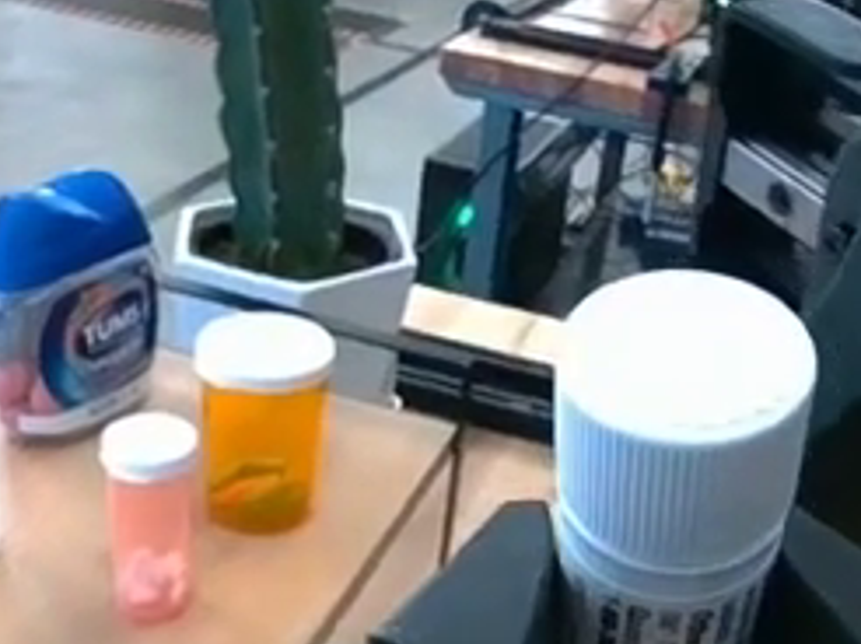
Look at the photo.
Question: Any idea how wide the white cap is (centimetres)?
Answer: About 1.9 centimeters.

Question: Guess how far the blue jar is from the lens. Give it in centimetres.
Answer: About 39.8 centimeters.

